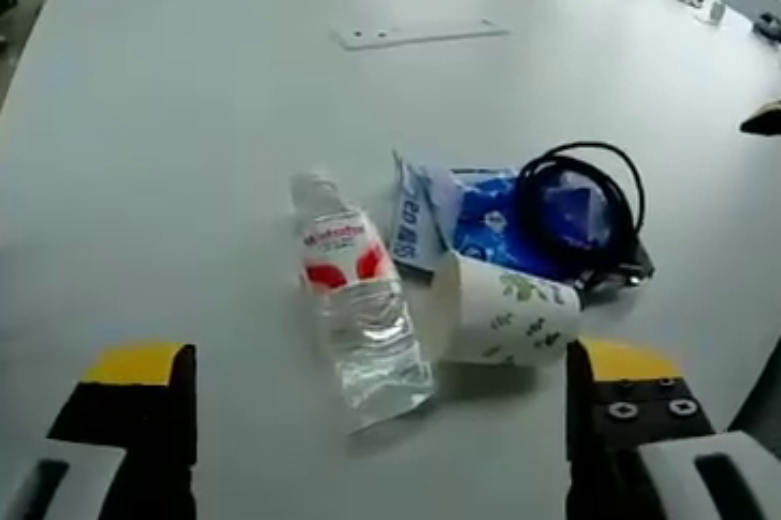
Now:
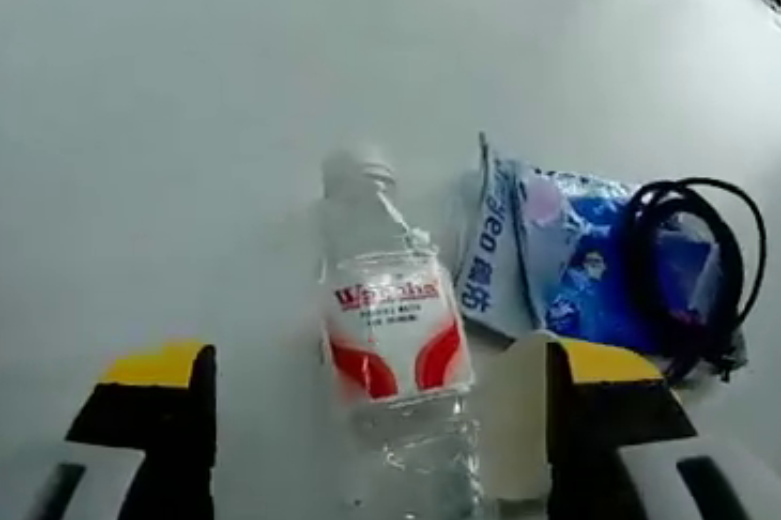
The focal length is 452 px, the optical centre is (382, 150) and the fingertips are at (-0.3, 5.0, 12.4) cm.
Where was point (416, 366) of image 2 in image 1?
[356, 268]
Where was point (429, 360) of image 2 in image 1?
[363, 264]
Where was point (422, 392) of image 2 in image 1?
[363, 281]
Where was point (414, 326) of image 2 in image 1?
[352, 249]
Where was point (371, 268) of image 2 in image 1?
[321, 224]
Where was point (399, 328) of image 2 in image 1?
[343, 251]
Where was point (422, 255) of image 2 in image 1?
[355, 215]
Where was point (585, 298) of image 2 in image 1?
[490, 243]
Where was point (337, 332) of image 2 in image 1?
[308, 264]
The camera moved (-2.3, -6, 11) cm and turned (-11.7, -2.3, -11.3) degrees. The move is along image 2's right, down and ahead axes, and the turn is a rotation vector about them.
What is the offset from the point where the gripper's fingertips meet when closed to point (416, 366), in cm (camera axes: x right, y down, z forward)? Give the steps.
Same point in image 1: (356, 268)
Lens distortion: large, but it has little effect on this depth
With the camera's turn undone = (356, 268) rotated by (11.7, 2.3, 11.3) degrees = (362, 168)
Shift in y = 168 - 366 = -198 px
Pixels from centre = 168 - 150 = 18 px
Depth = (focal length * move down - pixels from centre * move ahead) / shift = (452 * (-6) - 18 * 11) / (-198) = (-2712 - 198) / (-198) = -2910 / (-198) = 14.7 cm
Right of the camera ≈ 1.2 cm
Down from the camera ≈ 7.7 cm
Offset = (right, down, depth) - fingertips = (1.2, 7.7, 14.7) - (-0.3, 5.0, 12.4) = (1.5, 2.7, 2.3) cm
Would closing now pinch that exact spot? no
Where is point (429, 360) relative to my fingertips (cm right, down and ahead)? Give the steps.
Same point in image 1: (363, 264)
Lens distortion: large, but it has little effect on this depth
With the camera's turn undone = (363, 264) rotated by (11.7, 2.3, 11.3) degrees = (369, 166)
Shift in y = 166 - 360 = -194 px
Pixels from centre = 166 - 150 = 16 px
Depth = (focal length * move down - pixels from centre * move ahead) / shift = (452 * (-6) - 16 * 11) / (-194) = (-2712 - 176) / (-194) = -2888 / (-194) = 14.9 cm
Right of the camera ≈ 1.7 cm
Down from the camera ≈ 7.5 cm
Offset = (right, down, depth) - fingertips = (1.7, 7.5, 14.9) - (-0.3, 5.0, 12.4) = (2.0, 2.5, 2.5) cm
Would closing now pinch that exact spot? no
